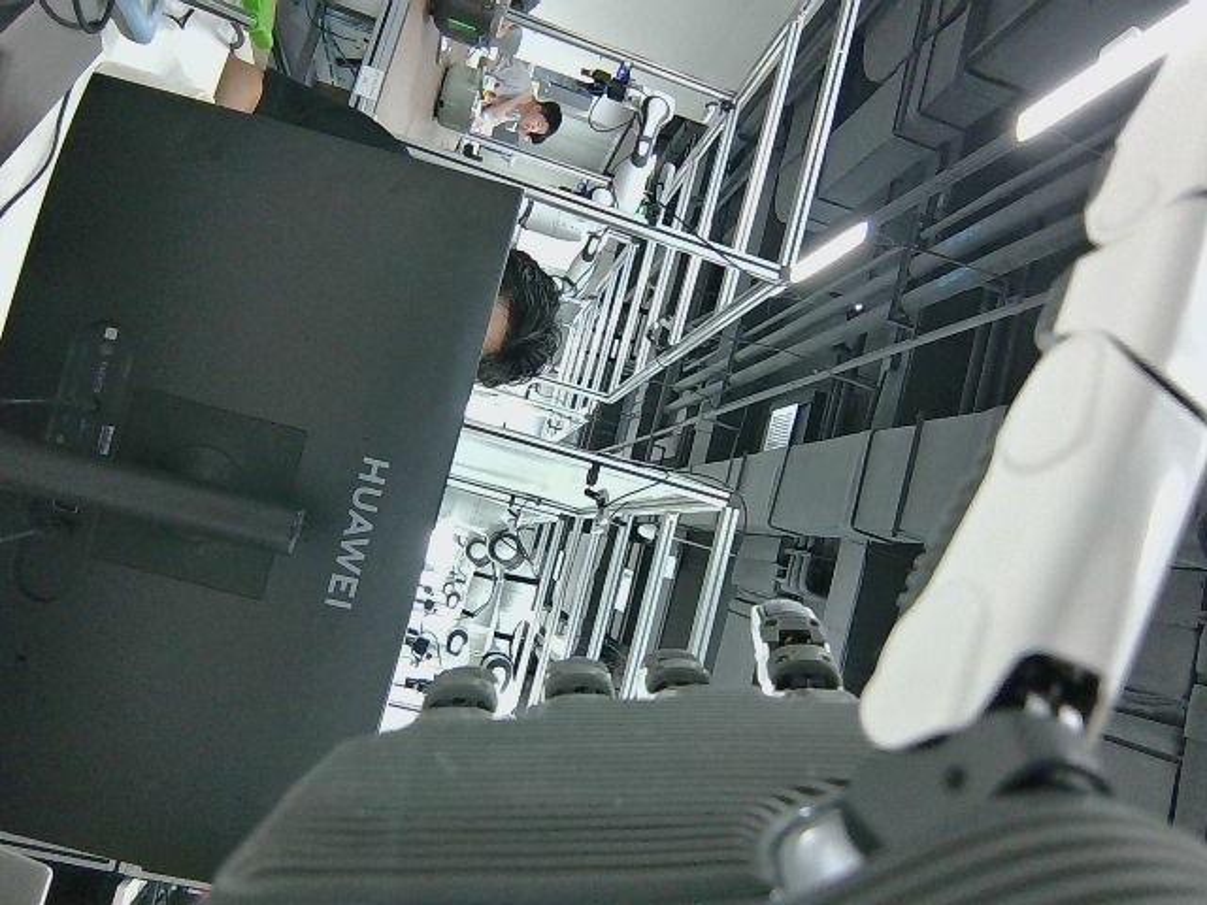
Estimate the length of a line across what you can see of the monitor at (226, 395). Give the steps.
Physical size ≈ 52.3 cm
Edges: (103, 855), (298, 129)
Apparent size = sqrt((298 - 103)^2 + (855 - 129)^2) = 752 px
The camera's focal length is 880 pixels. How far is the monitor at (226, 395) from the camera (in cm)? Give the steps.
Depth = focal length * physical size / apparent size = 880 * 52.3 / 752 = 61.2 cm
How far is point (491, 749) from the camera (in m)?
0.096
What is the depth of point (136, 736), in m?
0.598
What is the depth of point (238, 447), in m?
0.599
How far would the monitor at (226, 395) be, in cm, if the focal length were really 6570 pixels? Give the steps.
Depth = focal length * physical size / apparent size = 6570 * 52.3 / 752 = 456.9 cm
